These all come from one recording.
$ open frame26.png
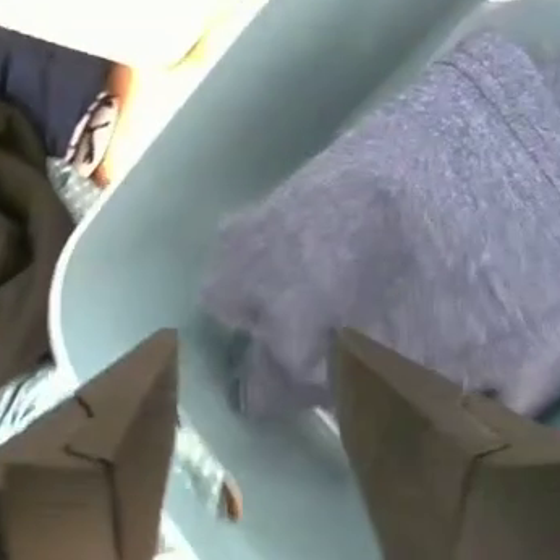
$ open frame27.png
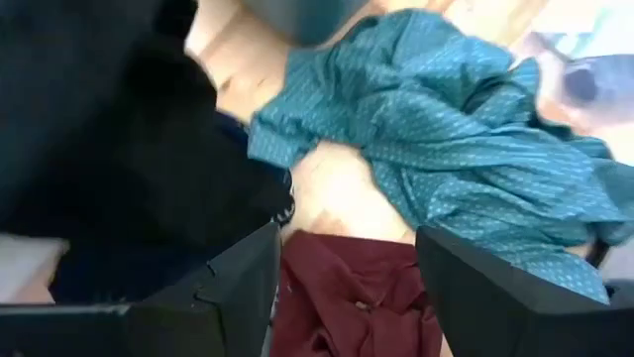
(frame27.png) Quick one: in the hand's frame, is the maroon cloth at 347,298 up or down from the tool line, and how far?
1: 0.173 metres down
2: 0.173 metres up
1
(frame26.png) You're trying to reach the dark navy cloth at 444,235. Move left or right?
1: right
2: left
1
